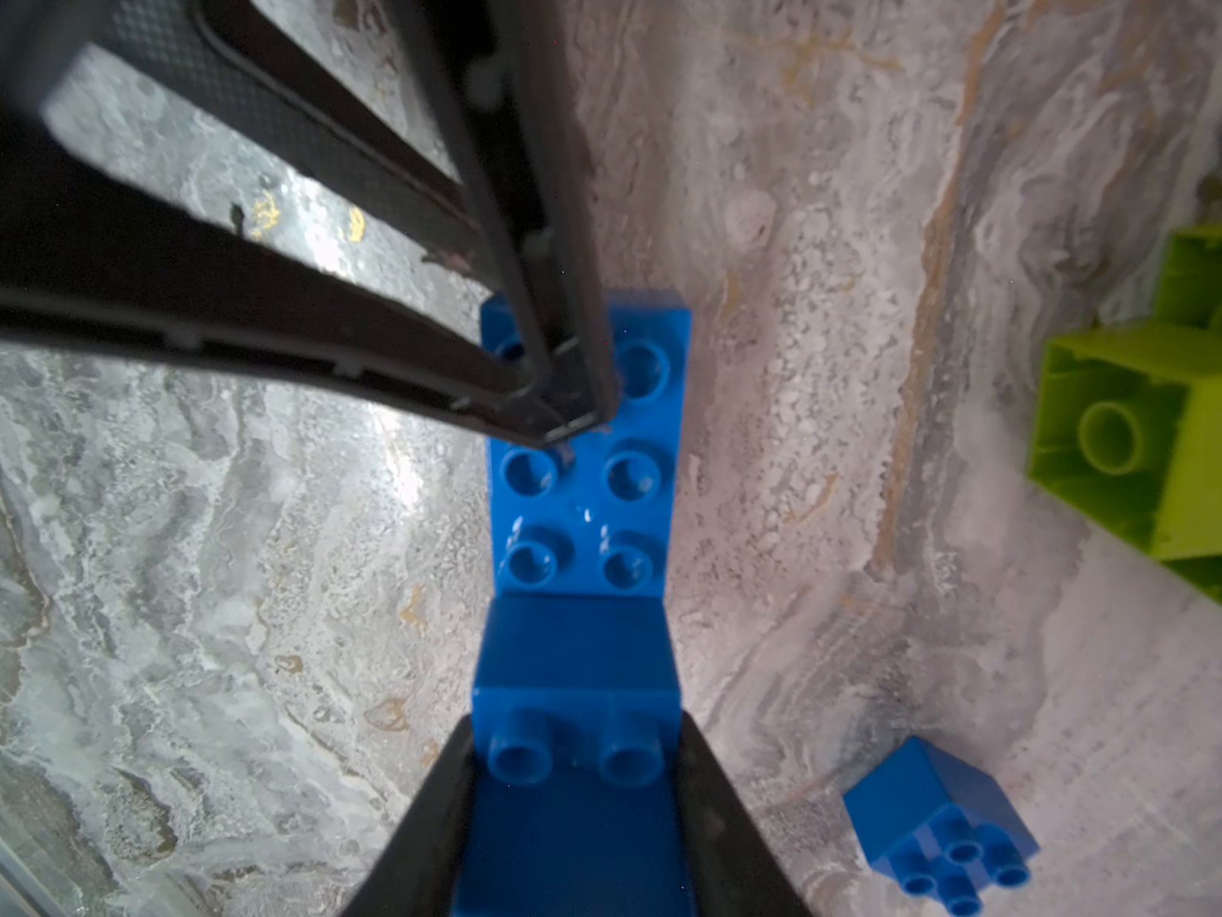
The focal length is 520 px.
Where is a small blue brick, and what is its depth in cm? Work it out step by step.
Position in the image: (945, 838)
Endpoints: (890, 876), (998, 785)
Span in pixels = √((998 − 890)² + (876 − 785)²) = 141 px
True span ≈ 4.0 cm
Distance = focal length × true span ÷ span in pixels = 520 × 4.0 ÷ 141 = 14.8 cm
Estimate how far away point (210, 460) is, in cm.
13.6
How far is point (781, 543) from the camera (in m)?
0.131
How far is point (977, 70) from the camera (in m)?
0.093
